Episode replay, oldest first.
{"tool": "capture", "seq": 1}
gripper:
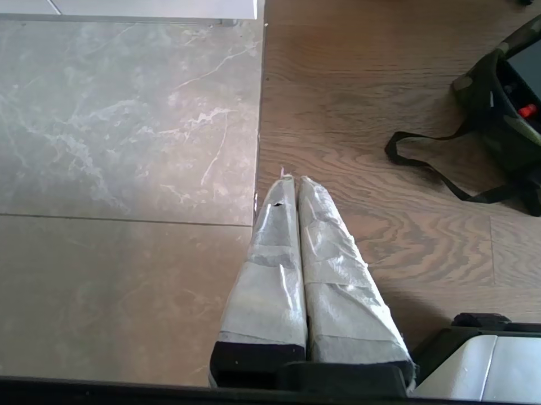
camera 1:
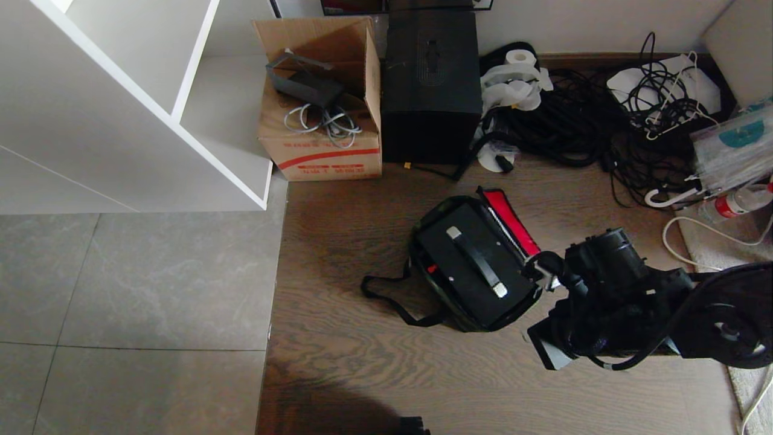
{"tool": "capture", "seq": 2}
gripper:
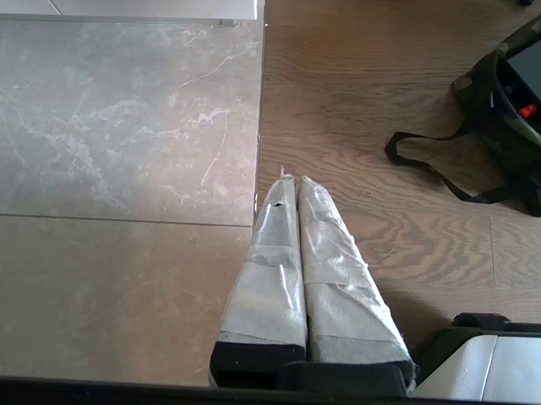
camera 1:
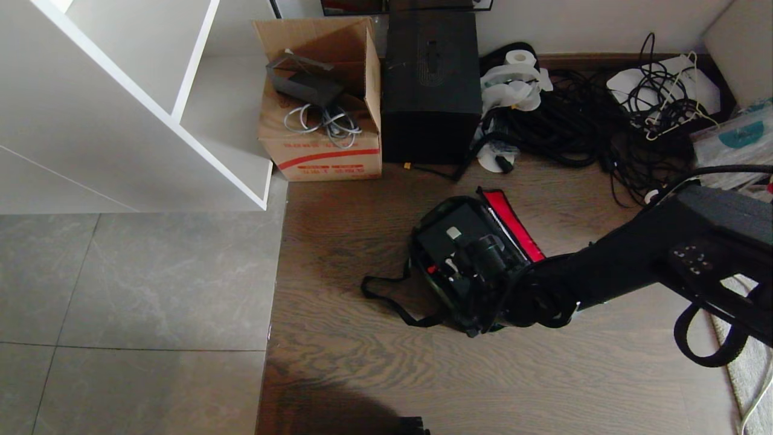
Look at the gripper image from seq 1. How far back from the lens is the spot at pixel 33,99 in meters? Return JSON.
{"value_m": 0.733}
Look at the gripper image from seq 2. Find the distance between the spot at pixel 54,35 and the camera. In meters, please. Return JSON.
{"value_m": 0.768}
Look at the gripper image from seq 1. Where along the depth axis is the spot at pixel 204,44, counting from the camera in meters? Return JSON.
{"value_m": 0.766}
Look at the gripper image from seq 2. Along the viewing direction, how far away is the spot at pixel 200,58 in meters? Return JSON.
{"value_m": 0.758}
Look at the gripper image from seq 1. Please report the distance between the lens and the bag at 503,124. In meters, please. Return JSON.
{"value_m": 0.602}
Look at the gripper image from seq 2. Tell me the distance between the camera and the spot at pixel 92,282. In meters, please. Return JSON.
{"value_m": 0.651}
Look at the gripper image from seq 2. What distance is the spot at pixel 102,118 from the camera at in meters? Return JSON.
{"value_m": 0.724}
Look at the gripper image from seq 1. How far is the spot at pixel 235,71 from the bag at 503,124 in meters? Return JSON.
{"value_m": 0.500}
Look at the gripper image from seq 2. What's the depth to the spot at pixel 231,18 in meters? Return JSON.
{"value_m": 0.647}
